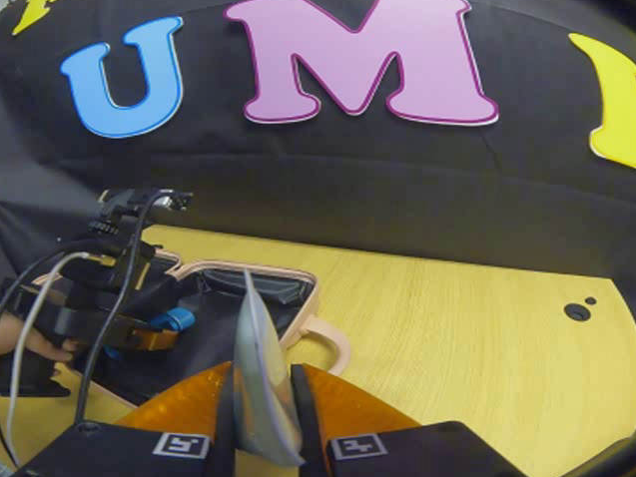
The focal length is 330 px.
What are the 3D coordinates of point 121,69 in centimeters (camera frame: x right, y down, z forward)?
(-37.9, -40.4, 47.3)

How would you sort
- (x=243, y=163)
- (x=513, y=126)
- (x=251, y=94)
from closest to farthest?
(x=513, y=126) < (x=251, y=94) < (x=243, y=163)

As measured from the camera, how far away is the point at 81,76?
457 millimetres

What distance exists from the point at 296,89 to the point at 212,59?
175 millimetres

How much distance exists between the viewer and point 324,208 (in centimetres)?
57.0

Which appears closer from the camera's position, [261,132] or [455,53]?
[455,53]

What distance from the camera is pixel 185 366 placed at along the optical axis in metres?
0.337

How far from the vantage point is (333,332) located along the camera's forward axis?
1.172 ft

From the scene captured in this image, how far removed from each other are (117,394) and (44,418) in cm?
16.3

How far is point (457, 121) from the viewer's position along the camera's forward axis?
16.14 inches

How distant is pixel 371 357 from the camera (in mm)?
382

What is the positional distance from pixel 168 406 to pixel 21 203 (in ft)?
3.069

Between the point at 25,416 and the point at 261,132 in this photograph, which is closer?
the point at 25,416

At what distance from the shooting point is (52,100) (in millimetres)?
471

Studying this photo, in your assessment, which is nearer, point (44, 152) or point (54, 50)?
point (54, 50)

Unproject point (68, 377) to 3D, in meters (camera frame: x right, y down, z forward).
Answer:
(-0.339, 0.224, 0.302)

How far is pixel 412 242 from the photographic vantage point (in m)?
0.565

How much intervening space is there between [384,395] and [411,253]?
1.067ft

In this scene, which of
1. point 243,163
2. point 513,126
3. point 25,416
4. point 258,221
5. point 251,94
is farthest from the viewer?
point 258,221

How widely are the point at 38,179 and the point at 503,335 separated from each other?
3.492ft

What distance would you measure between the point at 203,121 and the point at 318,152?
226 mm

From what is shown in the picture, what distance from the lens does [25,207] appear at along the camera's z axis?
60.4cm

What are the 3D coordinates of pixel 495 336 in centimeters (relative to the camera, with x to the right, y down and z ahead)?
(26.9, 15.7, 40.0)
